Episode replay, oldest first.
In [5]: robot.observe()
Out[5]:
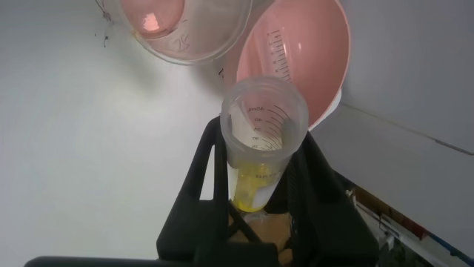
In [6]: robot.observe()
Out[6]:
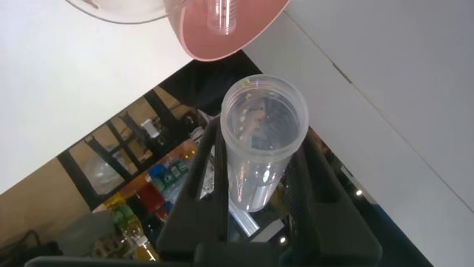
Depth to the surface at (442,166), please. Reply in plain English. Around 0.346 m.
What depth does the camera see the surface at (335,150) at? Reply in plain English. It's 0.644 m away.
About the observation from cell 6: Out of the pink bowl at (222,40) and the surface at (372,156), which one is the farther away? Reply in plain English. The surface at (372,156), by depth.
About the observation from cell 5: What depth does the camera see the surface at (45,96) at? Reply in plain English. The camera is 0.200 m from the surface at (45,96).
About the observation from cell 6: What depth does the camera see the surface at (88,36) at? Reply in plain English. The surface at (88,36) sits about 0.220 m away.
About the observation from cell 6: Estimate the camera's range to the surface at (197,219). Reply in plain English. I'd estimate 0.074 m.
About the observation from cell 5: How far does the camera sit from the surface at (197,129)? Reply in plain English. Maybe 0.295 m.
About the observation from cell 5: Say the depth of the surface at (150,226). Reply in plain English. I'd say 0.322 m.
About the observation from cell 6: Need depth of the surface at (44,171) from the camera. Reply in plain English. It's about 1.503 m away.
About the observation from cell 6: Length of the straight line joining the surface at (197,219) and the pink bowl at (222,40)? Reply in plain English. I get 0.230 m.
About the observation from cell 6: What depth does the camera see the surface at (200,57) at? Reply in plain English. Approximately 0.231 m.
